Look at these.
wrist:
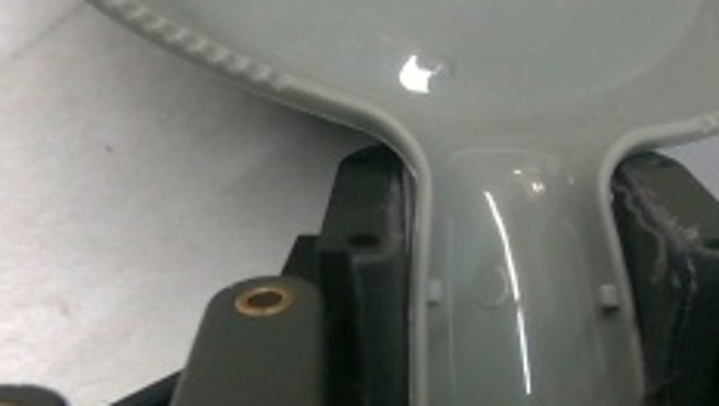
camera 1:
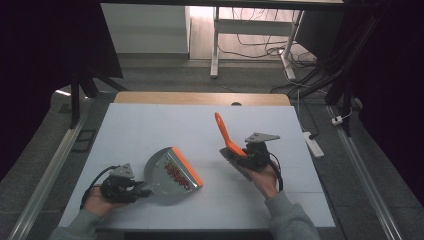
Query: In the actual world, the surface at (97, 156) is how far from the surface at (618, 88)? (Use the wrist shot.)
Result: My estimate is 10.3 centimetres.
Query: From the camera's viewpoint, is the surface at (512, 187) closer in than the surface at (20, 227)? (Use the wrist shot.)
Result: Yes
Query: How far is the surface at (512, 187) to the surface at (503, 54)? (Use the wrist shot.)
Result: About 4.7 centimetres, straight-line.
